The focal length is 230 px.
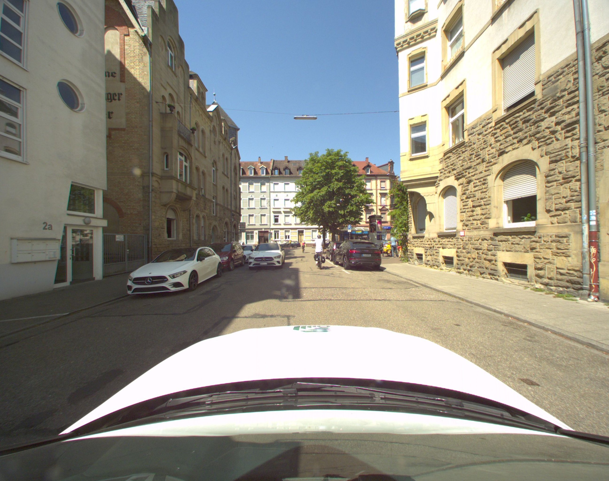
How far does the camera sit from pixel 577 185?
551 cm

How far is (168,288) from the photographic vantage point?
6.74 meters

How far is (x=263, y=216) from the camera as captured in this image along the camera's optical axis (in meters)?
50.5

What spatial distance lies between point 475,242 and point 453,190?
2.81 m

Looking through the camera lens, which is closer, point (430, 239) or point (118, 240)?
point (430, 239)

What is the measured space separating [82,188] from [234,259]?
6908 mm

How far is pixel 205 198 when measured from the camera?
788 inches

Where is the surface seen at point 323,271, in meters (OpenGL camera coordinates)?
(0.72, -1.56, -11.30)

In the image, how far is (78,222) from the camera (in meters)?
8.44

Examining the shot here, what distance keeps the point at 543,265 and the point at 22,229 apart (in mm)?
14984

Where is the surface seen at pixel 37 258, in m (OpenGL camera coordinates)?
(-8.34, -0.57, -6.99)

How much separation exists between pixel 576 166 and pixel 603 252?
2.11 m

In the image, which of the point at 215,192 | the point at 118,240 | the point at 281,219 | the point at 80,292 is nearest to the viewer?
the point at 80,292

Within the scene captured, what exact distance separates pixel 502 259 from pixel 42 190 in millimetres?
15134

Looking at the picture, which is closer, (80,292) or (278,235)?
(80,292)

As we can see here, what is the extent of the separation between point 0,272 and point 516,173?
15441 millimetres

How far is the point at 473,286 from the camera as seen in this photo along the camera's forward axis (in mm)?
7214

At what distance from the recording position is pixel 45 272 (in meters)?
7.33

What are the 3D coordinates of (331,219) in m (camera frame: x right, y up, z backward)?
(2.19, 1.92, -22.37)

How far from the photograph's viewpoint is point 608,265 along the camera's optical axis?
503cm

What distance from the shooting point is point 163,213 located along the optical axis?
13.9 m

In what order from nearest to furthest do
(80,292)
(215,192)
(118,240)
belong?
(80,292) → (118,240) → (215,192)

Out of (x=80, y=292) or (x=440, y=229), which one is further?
(x=440, y=229)
